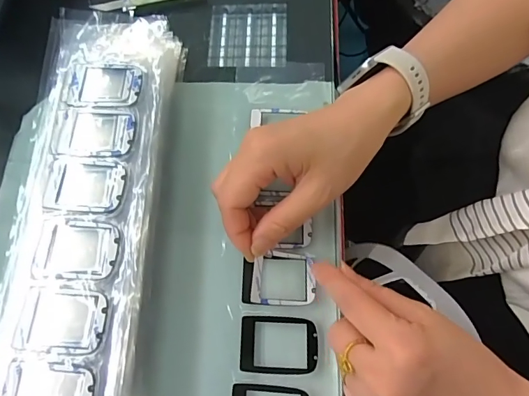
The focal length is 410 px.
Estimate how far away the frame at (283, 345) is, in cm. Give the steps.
Endpoints: (239, 345), (318, 345)
Real size ≈ 5.3 cm
Size in the image = 318 - 239 = 79 px
Depth = focal length × real size / size in the image = 410 × 5.3 / 79 = 27.5 cm
